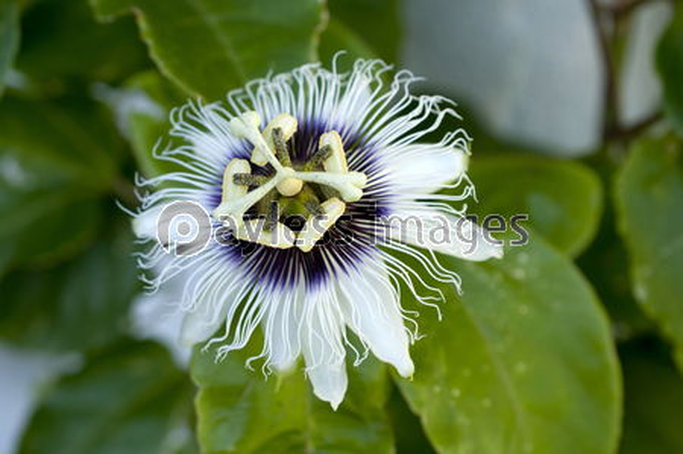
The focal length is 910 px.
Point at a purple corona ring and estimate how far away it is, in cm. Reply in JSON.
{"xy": [304, 189], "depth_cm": 16.4}
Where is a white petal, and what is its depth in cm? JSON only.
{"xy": [375, 315], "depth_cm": 15.6}
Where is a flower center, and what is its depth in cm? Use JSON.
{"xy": [286, 186], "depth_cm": 15.9}
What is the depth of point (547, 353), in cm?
18.6
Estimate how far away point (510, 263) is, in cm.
18.5
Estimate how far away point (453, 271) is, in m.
0.17
